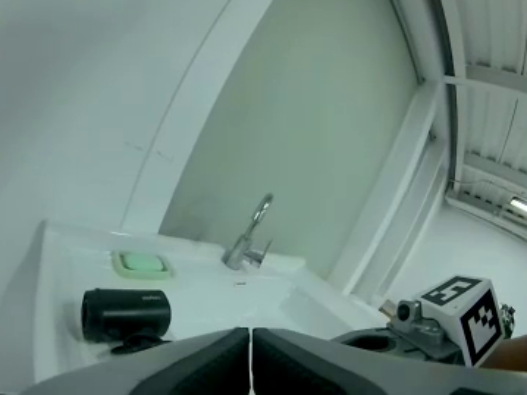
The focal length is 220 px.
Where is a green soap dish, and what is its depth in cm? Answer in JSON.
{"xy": [128, 265], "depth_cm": 43.2}
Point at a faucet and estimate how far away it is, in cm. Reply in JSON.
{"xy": [242, 251], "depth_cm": 67.0}
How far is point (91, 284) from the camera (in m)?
0.354
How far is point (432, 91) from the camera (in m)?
1.396
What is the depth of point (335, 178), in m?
1.223
